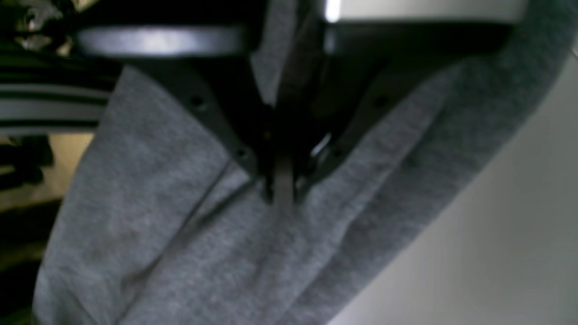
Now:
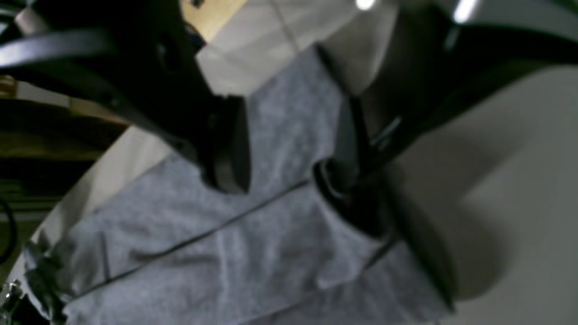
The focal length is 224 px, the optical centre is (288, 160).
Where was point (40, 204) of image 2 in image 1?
out of view
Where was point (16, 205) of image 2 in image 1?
out of view
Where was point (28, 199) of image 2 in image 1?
out of view
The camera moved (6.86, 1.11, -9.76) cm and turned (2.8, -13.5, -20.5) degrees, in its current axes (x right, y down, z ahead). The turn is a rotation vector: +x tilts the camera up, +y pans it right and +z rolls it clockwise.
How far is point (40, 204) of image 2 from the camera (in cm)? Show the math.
Match in image 1: out of view, so can't triangulate
Estimated depth ≈ 78.6 cm
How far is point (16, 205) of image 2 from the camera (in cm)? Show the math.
Match in image 1: out of view, so can't triangulate
Estimated depth ≈ 72.3 cm
